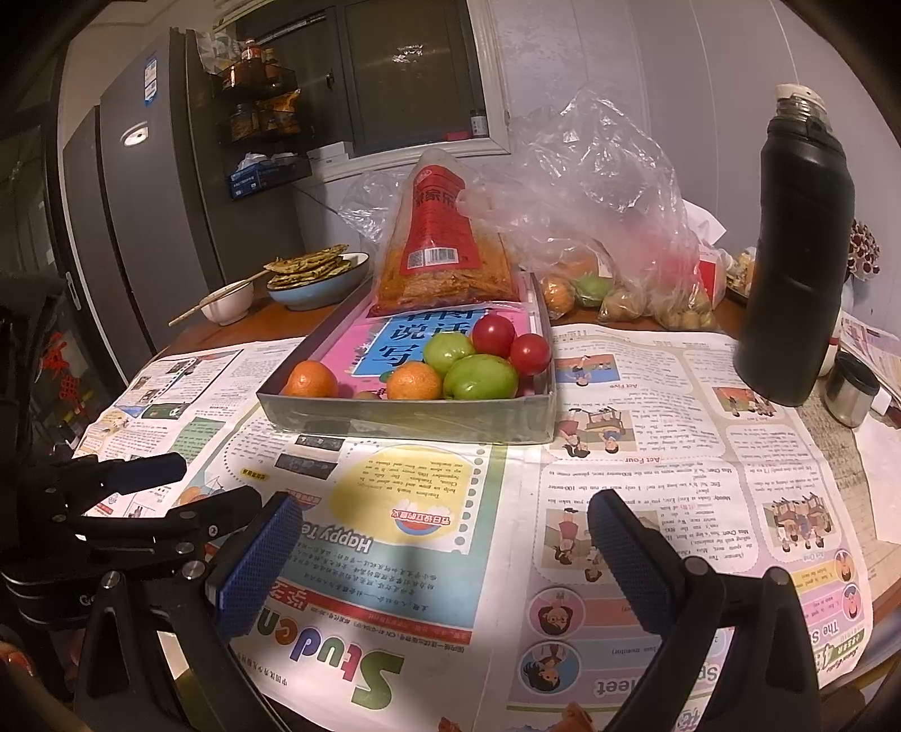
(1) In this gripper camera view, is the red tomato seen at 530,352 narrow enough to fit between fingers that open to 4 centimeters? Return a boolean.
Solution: true
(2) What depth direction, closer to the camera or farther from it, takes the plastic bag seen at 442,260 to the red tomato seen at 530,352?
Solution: closer
